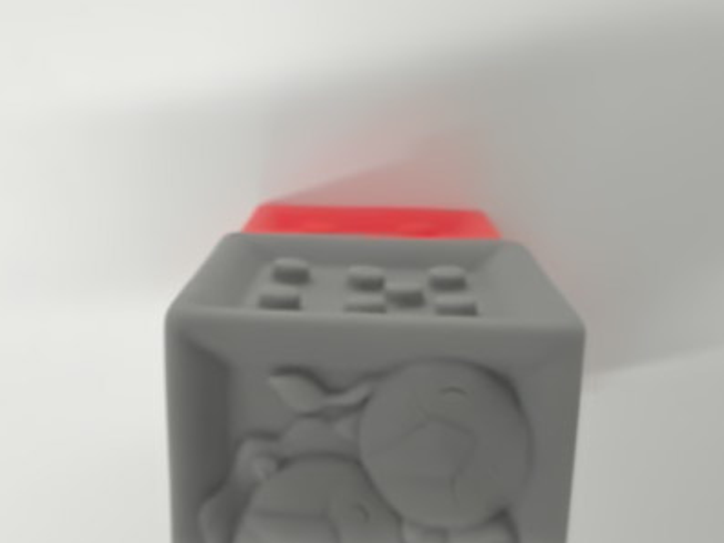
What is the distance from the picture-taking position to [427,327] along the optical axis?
0.118m

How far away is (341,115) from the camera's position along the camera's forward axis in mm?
217

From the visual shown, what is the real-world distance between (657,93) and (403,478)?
13.2 cm

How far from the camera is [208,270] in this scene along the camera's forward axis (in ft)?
0.465

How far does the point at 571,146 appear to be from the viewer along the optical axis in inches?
8.59

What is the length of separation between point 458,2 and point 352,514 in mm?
131

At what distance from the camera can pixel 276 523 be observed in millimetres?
122

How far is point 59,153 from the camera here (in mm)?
220

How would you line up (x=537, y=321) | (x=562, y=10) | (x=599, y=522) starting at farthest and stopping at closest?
(x=599, y=522) > (x=562, y=10) > (x=537, y=321)

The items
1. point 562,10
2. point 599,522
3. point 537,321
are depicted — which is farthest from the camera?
point 599,522

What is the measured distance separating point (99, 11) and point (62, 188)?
41 millimetres

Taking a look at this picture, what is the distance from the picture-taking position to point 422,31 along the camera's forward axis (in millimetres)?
213

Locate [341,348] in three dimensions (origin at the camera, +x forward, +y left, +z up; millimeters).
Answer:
(118, 3, -10)

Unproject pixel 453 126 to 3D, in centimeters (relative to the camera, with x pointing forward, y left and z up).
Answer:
(21.8, -2.1, 3.4)

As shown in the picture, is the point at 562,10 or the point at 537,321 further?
the point at 562,10

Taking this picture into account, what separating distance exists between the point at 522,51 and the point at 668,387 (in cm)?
9.1

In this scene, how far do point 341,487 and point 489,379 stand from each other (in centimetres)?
2.4

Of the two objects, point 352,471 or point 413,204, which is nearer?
point 352,471

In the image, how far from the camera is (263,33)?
21.4cm

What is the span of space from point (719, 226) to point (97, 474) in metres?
0.168

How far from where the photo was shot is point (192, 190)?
0.222 m

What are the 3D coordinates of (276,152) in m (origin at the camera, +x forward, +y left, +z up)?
(0.219, 0.020, 0.028)

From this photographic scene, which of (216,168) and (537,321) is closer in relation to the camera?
(537,321)
